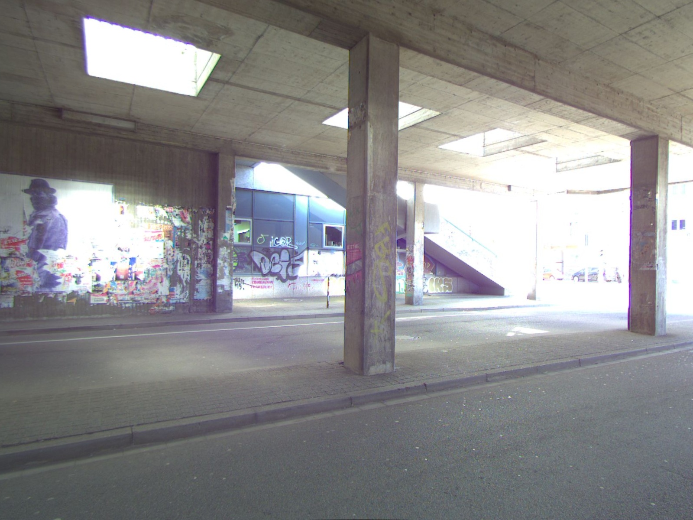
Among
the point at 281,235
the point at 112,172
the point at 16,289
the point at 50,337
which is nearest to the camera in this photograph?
the point at 50,337

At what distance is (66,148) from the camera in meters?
10.8

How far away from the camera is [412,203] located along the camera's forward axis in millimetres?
15876

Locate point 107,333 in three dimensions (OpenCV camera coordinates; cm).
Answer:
(-491, 144, 897)

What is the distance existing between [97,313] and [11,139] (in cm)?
435

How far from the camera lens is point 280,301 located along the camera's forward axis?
15034 mm

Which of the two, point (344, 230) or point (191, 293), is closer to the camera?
point (344, 230)

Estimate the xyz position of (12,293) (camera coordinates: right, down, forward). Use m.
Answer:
(-7.83, 0.76, 10.34)

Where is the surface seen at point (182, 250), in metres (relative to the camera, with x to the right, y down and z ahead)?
(-4.57, -0.25, 12.17)

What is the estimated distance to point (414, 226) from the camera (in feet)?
52.2

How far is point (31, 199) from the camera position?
10.5 m

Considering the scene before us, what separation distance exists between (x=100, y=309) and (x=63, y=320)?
115 cm

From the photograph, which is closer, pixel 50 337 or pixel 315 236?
pixel 50 337

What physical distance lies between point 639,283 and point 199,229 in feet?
36.4

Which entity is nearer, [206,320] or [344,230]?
[344,230]

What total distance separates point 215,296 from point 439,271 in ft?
40.2

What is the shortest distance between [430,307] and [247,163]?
8.61 m

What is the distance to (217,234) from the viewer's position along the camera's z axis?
1235 centimetres

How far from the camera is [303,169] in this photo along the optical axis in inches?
599

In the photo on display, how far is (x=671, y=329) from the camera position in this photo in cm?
888

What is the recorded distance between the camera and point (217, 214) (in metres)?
12.4

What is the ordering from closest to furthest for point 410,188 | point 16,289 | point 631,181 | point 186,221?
1. point 631,181
2. point 16,289
3. point 186,221
4. point 410,188

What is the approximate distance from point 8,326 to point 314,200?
36.1 feet
